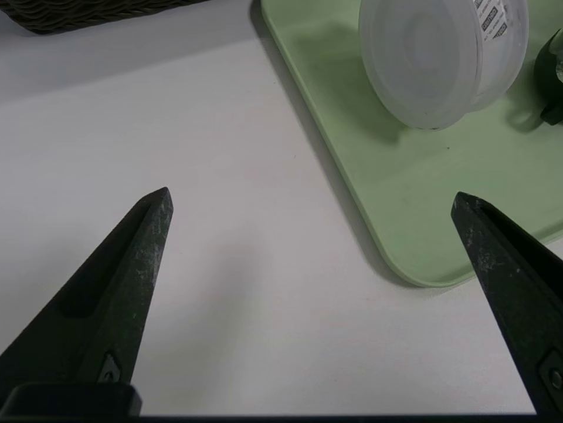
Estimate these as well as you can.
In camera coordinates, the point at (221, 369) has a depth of 21 cm.
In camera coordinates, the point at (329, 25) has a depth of 30 cm.
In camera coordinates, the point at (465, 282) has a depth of 24 cm.
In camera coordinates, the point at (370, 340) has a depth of 22 cm.
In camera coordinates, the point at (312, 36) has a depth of 30 cm.
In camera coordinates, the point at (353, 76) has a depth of 29 cm.
